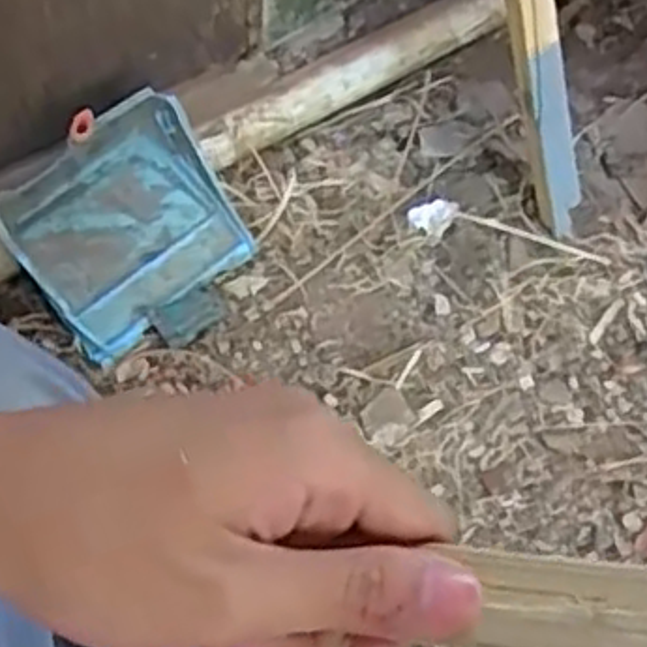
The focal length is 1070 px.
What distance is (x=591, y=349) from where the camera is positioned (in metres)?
1.462

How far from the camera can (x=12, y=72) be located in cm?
131.6

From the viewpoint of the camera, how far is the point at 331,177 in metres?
1.594

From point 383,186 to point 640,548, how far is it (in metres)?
0.645

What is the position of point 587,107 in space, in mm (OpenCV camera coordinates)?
(431, -351, 1739)

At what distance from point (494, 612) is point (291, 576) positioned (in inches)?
1.94

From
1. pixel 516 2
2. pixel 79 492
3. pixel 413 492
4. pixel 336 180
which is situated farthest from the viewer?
pixel 336 180

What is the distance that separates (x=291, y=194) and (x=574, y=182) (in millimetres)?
414

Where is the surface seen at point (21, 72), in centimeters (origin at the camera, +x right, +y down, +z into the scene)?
(-37.1, -30.9, 132.5)

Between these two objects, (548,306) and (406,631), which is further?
(548,306)

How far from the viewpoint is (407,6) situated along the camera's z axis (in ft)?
5.914

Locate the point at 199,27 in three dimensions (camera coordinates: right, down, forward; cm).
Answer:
(-16.9, -40.6, 147.4)

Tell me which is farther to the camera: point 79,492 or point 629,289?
point 629,289

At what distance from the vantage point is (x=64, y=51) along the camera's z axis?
134.9 cm

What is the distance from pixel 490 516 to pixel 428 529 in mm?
1071

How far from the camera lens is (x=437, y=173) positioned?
162.7cm

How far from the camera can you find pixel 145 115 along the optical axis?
55.33 inches

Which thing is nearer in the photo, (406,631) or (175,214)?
(406,631)

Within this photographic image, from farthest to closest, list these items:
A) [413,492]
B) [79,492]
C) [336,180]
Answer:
[336,180] > [413,492] > [79,492]

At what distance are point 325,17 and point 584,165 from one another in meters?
0.461

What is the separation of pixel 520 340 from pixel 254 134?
490 millimetres

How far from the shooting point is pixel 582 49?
1.811m

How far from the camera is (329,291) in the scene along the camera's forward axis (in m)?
1.491
